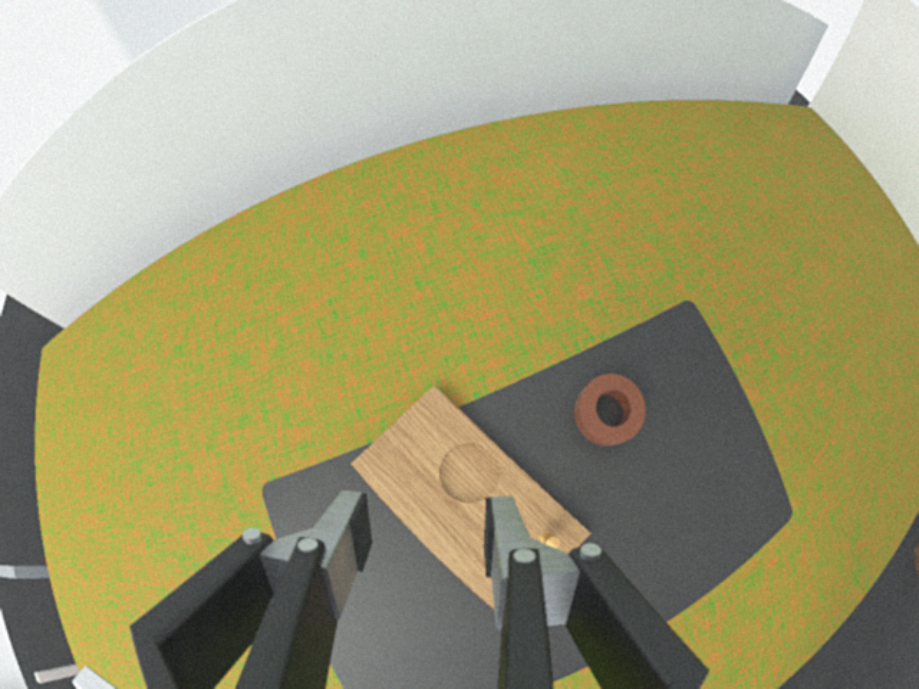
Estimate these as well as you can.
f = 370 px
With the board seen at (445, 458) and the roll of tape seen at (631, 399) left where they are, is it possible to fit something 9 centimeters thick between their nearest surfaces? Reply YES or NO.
NO
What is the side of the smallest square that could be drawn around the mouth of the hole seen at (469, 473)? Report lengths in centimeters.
5
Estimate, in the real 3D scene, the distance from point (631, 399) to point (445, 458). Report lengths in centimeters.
16
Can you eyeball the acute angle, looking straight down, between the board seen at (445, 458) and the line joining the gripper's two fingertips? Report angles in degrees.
45
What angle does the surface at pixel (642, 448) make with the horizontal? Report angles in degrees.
0
